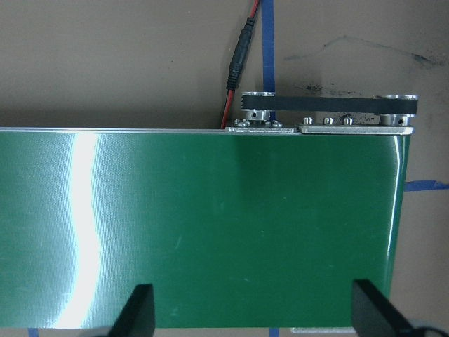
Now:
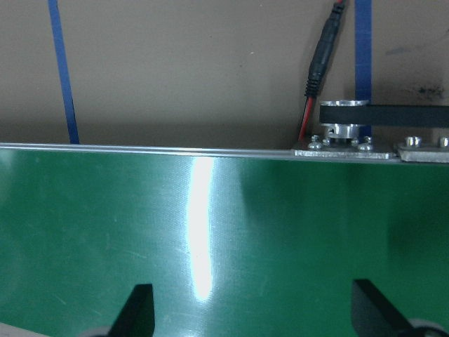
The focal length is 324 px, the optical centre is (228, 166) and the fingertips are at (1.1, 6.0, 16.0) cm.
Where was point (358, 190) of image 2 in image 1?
[274, 156]
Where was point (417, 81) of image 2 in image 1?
[305, 81]
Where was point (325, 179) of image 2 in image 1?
[252, 149]
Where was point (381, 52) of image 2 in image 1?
[280, 58]
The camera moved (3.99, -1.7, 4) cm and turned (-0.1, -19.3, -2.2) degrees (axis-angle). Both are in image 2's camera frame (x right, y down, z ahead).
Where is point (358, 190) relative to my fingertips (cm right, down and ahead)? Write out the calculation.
In image 1: (274, 156)
Lens distortion: small
Without the rotation = (274, 156) rotated by (0.1, 19.3, 2.2) degrees = (396, 158)
Shift in x = 396 − 358 = 38 px
Pixels from centre = 396 − 228 = 168 px
Depth = (focal length × move right − pixels from centre × move ahead) / shift = (324 × 3.99 − 168 × 4) / 38 = (1292.76 − 672) / 38 = 620.76 / 38 = 16.3 cm
Right of the camera = (x − centre x) × depth / focal length = (358 − 228) × 16.3 / 324 = 6.5 cm
Down from the camera = (y − centre y) × depth / focal length = (190 − 166) × 16.3 / 324 = 1.2 cm
Offset = (right, down, depth) − fingertips = (6.5, 1.2, 16.3) − (1.1, 6.0, 16.0) = (5.4, -4.8, 0.3) cm
Would the fingertips close on that exact spot? no
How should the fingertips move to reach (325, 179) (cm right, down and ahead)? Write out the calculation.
In image 1: (252, 149)
Lens distortion: small
Without the rotation = (252, 149) rotated by (0.1, 19.3, 2.2) degrees = (370, 150)
Shift in x = 370 − 325 = 45 px
Pixels from centre = 370 − 228 = 142 px
Depth = (focal length × move right − pixels from centre × move ahead) / shift = (324 × 3.99 − 142 × 4) / 45 = (1292.76 − 568) / 45 = 724.76 / 45 = 16.1 cm
Right of the camera = (x − centre x) × depth / focal length = (325 − 228) × 16.1 / 324 = 4.8 cm
Down from the camera = (y − centre y) × depth / focal length = (179 − 166) × 16.1 / 324 = 0.6 cm
Offset = (right, down, depth) − fingertips = (4.8, 0.6, 16.1) − (1.1, 6.0, 16.0) = (3.7, -5.4, 0.1) cm
Would the fingertips close on that exact spot? no
